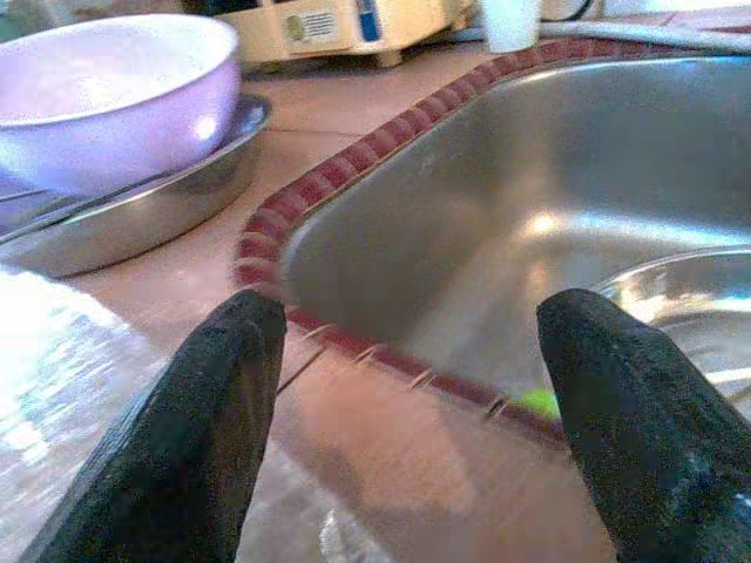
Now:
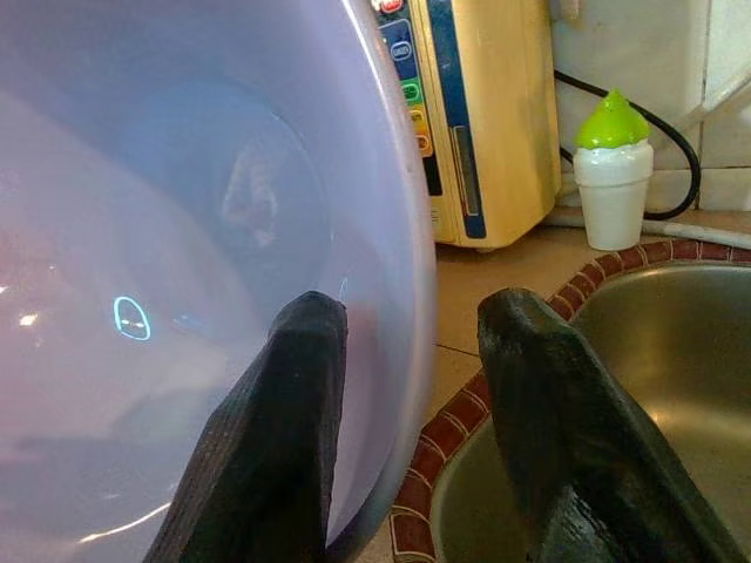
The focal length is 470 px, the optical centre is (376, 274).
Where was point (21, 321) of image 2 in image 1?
out of view
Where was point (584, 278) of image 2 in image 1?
[478, 77]
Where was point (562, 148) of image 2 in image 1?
out of view
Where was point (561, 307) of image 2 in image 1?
[450, 99]
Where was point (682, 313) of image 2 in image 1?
[570, 113]
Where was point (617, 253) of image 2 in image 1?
[513, 55]
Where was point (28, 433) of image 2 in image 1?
out of view
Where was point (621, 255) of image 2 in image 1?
[516, 56]
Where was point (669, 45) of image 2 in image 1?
out of view
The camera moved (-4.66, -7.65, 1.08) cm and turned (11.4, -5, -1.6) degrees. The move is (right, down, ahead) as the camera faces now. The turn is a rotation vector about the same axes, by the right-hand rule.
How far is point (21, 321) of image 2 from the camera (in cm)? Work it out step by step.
Match in image 1: out of view, so can't triangulate
Depth by eye ~ 12.2 cm
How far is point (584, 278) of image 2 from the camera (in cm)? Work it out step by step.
Match in image 1: (478, 77)
Lens distortion: small
Corrected for the turn = (478, 77) rotated by (-11.4, 5, 1.6) degrees = (519, 180)
Disparity in y = 180 - 278 = -98 px
Pixels from centre = 180 - 274 = -94 px
Depth = (focal length * move down - pixels from centre * move ahead) / disparity = (470 * (-7.65) - (-94) * 1.08) / (-98) = (-3595.5 - (-101.52)) / (-98) = -3493.98 / (-98) = 35.7 cm
